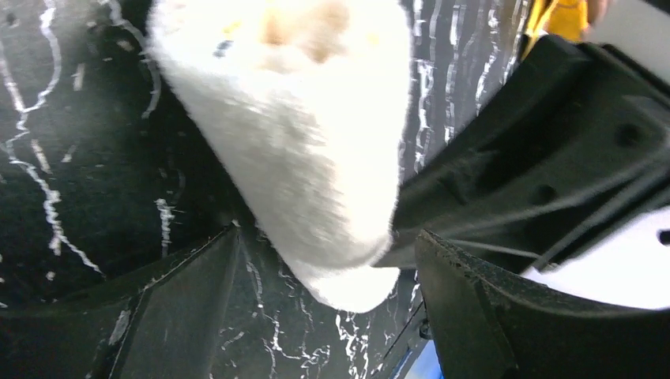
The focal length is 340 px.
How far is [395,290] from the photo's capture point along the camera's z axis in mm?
367

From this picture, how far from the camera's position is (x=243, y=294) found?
17.7 centimetres

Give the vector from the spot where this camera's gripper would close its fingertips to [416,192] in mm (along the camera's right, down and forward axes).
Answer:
(47, -19, 26)

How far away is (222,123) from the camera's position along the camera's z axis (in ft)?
0.318

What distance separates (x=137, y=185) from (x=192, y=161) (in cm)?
2.2

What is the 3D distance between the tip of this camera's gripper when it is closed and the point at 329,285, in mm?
24

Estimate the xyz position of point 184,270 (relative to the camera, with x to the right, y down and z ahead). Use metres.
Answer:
(-0.042, 0.023, 0.100)

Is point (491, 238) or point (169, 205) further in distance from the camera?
point (491, 238)

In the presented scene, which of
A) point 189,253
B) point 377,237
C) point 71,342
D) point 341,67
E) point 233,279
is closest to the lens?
point 71,342

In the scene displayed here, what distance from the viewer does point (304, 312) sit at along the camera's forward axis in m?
0.231

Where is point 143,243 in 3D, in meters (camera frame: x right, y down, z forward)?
(-0.068, 0.019, 0.125)

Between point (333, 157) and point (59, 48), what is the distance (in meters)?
0.079

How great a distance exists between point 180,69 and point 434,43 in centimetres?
22.8

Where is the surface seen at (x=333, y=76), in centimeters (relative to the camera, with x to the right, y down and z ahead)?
(0.1, -3.0, 8.8)

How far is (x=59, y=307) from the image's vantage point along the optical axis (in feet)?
0.217

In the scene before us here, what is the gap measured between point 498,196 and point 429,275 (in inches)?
1.88

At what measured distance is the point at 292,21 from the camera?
10.1 centimetres

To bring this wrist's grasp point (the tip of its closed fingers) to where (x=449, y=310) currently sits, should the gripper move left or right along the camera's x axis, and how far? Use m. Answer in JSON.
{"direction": "right", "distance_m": 0.040}

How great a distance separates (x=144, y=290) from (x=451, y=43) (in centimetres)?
30.0

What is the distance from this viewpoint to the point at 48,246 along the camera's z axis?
0.101 metres

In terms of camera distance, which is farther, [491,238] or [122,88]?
[491,238]

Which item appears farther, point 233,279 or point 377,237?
point 233,279

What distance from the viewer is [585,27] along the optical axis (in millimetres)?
485

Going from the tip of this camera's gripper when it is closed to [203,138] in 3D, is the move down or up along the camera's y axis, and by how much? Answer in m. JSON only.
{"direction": "up", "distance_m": 0.040}

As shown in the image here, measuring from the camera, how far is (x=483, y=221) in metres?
0.145

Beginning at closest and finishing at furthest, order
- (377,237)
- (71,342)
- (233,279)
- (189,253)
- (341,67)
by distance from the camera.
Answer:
(71,342)
(341,67)
(189,253)
(377,237)
(233,279)
